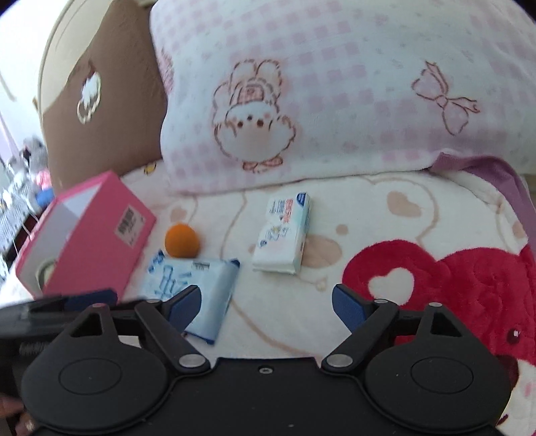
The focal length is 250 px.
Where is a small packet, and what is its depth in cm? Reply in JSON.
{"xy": [278, 252], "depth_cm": 22.2}
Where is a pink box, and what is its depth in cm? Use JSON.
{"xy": [95, 227], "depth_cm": 26.9}
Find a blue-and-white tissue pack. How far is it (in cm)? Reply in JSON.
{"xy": [168, 276], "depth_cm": 25.4}
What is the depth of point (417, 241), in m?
0.186
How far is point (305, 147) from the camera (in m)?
0.263
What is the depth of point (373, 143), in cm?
23.0
